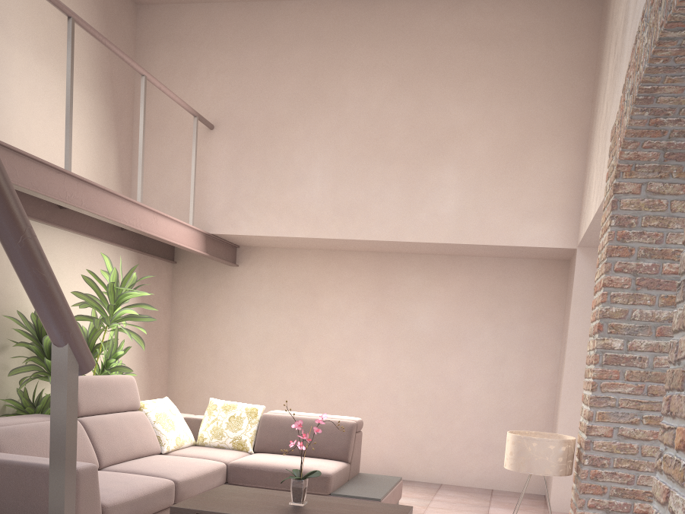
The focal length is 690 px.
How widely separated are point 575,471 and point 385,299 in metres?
3.40

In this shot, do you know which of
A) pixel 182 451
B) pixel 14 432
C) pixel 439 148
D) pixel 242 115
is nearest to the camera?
pixel 14 432

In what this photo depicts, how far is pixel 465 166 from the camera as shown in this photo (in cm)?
626

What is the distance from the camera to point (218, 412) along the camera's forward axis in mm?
5523

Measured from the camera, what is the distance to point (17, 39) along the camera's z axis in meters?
5.60

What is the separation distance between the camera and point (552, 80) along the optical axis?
20.3 feet

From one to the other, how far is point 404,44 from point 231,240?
2.34 metres

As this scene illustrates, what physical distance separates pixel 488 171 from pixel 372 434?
8.82 ft

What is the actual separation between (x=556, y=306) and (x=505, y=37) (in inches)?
91.3

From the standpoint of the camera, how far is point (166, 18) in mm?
7133

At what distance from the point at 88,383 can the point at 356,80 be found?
3.59m

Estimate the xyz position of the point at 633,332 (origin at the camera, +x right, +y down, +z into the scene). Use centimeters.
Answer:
(151, 38, 354)

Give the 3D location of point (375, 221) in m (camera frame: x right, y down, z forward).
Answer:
(0.30, -0.30, 6.38)

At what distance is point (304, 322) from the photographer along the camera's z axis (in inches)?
280

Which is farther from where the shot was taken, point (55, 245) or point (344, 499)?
point (55, 245)

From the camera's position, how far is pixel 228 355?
7258mm

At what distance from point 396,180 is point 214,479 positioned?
312 cm

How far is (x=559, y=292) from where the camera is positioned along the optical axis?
6558mm

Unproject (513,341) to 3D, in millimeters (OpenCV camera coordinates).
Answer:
(1640, 781, 6586)

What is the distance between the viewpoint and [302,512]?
3500mm

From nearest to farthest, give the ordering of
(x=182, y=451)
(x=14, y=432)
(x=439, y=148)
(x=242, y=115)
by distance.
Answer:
(x=14, y=432)
(x=182, y=451)
(x=439, y=148)
(x=242, y=115)

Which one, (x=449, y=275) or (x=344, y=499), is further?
(x=449, y=275)

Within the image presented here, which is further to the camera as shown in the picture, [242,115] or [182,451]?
[242,115]
